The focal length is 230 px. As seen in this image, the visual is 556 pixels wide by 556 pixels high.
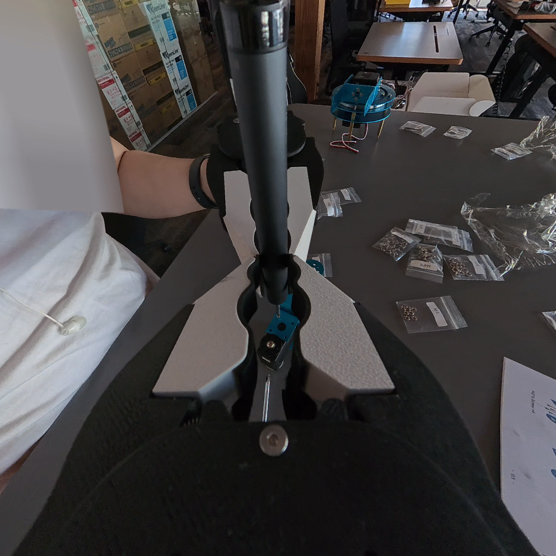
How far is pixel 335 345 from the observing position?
7.7cm

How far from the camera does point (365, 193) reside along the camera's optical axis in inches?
15.63

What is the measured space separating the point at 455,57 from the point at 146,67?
9.308 feet

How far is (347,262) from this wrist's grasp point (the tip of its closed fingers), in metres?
0.189

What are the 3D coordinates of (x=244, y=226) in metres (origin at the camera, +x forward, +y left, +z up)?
(0.168, 0.024, 0.037)

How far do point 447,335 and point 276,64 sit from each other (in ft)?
0.951

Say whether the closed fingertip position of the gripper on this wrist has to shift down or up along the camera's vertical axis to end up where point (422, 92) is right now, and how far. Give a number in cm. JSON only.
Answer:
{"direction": "up", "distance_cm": 100.1}

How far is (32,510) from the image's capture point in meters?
0.187

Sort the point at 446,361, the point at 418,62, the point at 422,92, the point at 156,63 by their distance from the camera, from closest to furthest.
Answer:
1. the point at 446,361
2. the point at 422,92
3. the point at 418,62
4. the point at 156,63

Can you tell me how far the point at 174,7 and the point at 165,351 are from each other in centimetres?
411.3

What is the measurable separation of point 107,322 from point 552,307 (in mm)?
496

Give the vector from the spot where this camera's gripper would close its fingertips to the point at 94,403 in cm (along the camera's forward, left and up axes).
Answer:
(7.7, 18.0, -13.7)

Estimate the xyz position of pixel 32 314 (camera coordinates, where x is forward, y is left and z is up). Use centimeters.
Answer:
(20.4, 21.5, -3.2)

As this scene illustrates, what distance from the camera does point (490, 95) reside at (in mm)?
1084

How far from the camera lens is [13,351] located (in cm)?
19.1

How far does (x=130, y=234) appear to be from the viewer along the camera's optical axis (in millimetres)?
1315

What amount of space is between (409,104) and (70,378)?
5.606 ft

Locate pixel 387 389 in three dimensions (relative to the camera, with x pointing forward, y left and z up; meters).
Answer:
(0.064, -0.030, -0.031)

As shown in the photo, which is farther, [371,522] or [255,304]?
[255,304]

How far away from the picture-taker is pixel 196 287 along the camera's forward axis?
30.4cm

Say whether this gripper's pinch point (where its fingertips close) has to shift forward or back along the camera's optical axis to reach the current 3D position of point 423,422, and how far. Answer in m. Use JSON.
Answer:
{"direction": "back", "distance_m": 0.096}

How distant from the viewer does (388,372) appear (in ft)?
0.225

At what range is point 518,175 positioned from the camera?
15.96 inches

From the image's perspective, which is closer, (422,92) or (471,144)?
(471,144)

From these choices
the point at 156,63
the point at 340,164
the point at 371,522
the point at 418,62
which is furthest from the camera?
the point at 156,63

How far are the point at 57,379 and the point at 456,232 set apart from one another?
1.620ft

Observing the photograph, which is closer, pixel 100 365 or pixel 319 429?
pixel 319 429
